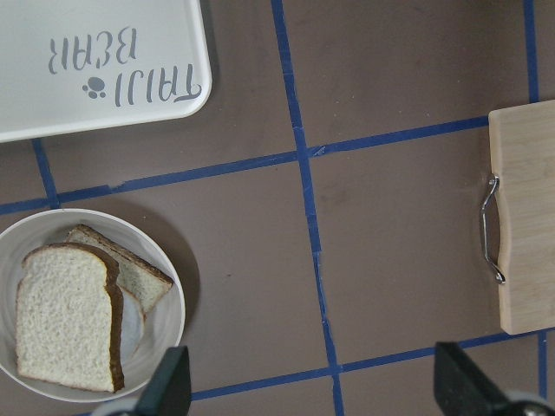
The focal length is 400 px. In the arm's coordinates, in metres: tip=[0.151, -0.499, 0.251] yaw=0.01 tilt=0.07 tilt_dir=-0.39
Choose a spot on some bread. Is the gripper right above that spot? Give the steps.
Bread: pixel (70, 298)
Spot straight below the gripper: (276, 232)
Gap right in the image ≈ -0.191 m
Gap up in the image ≈ -0.048 m
Image right, in the arm's axes = (cos(yaw), sin(yaw)) = (cos(0.01), sin(0.01)) = (1.000, 0.010)
Image up, in the arm's axes = (-sin(yaw), cos(yaw)) = (-0.010, 1.000)
Move = gap right * image right + gap up * image up = -0.191 * (1.000, 0.010) + (-0.048) * (-0.010, 1.000) = (-0.191, -0.050) m
Target = tip + move = (0.151, -0.499) + (-0.191, -0.050) = (-0.040, -0.549) m
Distance to move = sqrt((-0.191)^2 + (-0.050)^2) = 0.197 m
Lined up (within 0.02 m)? 0.197 >= 0.02, so no
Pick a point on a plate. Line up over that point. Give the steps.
Plate: pixel (37, 230)
Spot straight below the gripper: (276, 232)
Gap right in the image ≈ -0.226 m
Gap up in the image ≈ 0.012 m
Image right, in the arm's axes = (cos(yaw), sin(yaw)) = (cos(0.01), sin(0.01)) = (1.000, 0.010)
Image up, in the arm's axes = (-sin(yaw), cos(yaw)) = (-0.010, 1.000)
Move = gap right * image right + gap up * image up = -0.226 * (1.000, 0.010) + 0.012 * (-0.010, 1.000) = (-0.226, 0.010) m
Target = tip + move = (0.151, -0.499) + (-0.226, 0.010) = (-0.075, -0.489) m
Distance to move = sqrt((-0.226)^2 + 0.010^2) = 0.226 m
Lined up already (within 0.02 m)? 0.226 >= 0.02, so no
